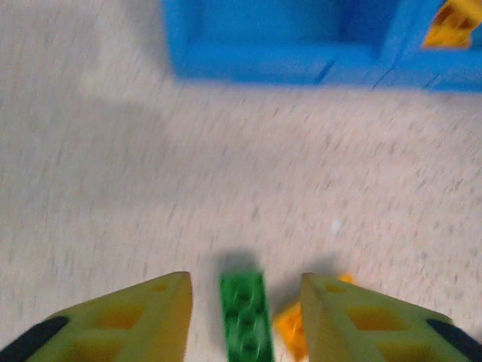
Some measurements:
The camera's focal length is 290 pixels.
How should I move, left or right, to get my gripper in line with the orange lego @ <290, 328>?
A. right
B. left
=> A. right
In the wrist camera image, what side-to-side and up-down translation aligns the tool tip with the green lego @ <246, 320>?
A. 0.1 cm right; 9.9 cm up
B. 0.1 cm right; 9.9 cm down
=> B. 0.1 cm right; 9.9 cm down
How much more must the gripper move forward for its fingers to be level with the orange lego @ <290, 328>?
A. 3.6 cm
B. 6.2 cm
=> B. 6.2 cm
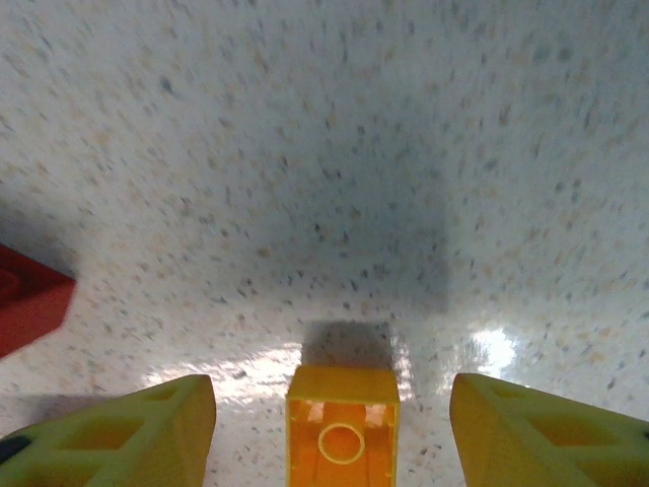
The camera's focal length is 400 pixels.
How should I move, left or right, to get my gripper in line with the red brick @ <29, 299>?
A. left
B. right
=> A. left
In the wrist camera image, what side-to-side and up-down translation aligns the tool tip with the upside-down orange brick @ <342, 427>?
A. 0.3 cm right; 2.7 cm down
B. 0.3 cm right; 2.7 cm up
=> A. 0.3 cm right; 2.7 cm down
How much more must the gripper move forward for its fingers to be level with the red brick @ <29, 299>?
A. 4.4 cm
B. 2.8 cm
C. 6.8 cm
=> B. 2.8 cm
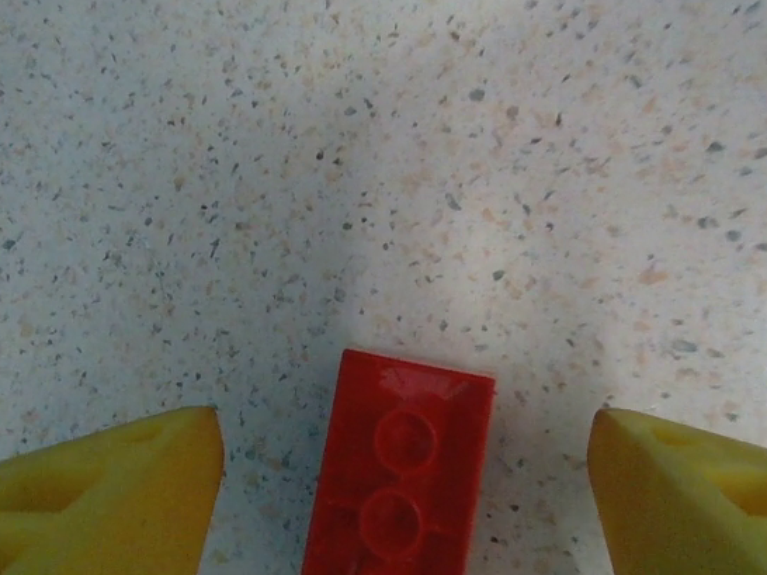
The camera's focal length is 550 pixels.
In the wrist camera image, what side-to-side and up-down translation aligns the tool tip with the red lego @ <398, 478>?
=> 0.1 cm left; 2.0 cm down
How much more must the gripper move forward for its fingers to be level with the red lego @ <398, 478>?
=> 0.8 cm
